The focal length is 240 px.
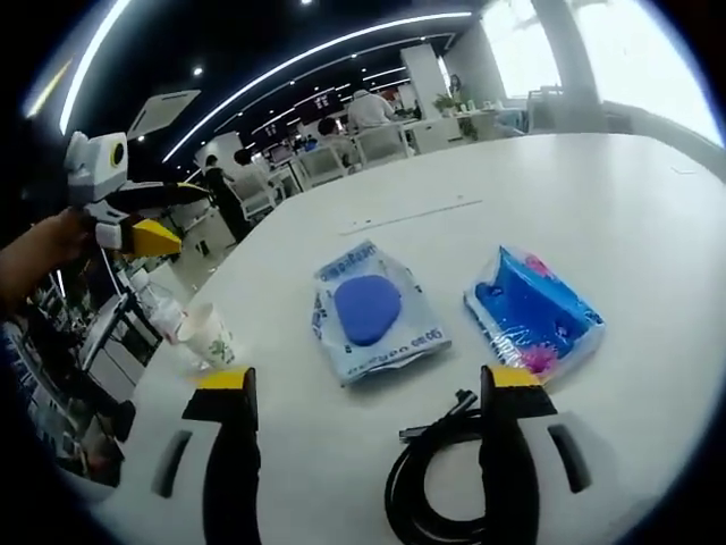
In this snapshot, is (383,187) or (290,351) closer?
(290,351)

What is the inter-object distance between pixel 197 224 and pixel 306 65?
377.4 cm

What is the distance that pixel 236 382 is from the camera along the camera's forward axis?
0.276ft

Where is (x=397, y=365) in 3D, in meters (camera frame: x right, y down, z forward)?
(0.025, 0.082, 0.189)

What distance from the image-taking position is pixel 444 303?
251 millimetres

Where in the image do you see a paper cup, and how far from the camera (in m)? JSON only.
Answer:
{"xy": [208, 334], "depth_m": 0.238}

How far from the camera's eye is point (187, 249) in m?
4.053

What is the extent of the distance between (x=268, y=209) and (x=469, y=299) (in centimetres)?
291.1

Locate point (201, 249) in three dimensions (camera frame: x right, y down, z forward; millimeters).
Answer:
(-3377, -374, 4039)

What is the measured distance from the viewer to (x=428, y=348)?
0.635 feet

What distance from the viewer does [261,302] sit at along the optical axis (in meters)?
0.390

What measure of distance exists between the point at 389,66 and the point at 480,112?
123.02 inches

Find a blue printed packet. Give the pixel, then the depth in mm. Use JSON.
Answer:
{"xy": [533, 312], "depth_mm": 171}

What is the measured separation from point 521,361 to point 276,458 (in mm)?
230

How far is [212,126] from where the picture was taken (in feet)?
11.922

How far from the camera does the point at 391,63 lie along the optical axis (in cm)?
384.3

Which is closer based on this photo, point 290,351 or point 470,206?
point 290,351

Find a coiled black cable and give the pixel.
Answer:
(437,483)

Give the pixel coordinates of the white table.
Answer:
[635,204]

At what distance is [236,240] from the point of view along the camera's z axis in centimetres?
341.8

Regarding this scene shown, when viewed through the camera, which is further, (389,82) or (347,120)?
(389,82)
